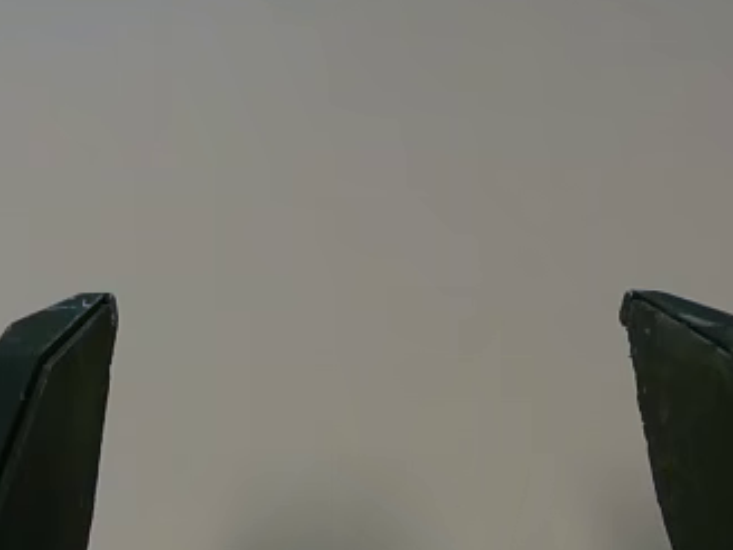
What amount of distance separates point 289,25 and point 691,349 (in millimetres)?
306

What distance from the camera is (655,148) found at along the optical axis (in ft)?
0.956

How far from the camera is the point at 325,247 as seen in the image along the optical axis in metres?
0.257

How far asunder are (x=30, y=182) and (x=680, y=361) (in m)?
0.244

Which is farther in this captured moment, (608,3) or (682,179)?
(608,3)

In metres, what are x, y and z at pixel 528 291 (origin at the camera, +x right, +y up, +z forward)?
(0.042, -0.004, 0.237)

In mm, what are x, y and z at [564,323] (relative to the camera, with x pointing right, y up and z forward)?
(49, -12, 227)

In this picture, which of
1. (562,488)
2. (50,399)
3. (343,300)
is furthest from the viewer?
(343,300)

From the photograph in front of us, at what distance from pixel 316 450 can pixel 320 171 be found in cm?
11.9

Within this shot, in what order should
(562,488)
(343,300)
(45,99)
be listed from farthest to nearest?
1. (45,99)
2. (343,300)
3. (562,488)

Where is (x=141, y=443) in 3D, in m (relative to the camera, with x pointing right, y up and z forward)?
(-0.052, -0.039, 0.201)

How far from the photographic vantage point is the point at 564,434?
0.199m

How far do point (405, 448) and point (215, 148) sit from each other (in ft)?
0.489

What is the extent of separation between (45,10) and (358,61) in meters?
0.150

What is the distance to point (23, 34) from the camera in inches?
14.73

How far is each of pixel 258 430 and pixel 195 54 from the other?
208 mm

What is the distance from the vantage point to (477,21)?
0.378m

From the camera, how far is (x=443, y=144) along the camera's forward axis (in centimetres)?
30.0

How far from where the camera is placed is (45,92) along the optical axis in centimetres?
34.1

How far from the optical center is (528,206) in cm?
26.8

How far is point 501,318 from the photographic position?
0.753ft

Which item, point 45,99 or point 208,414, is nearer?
point 208,414

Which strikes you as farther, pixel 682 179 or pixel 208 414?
pixel 682 179
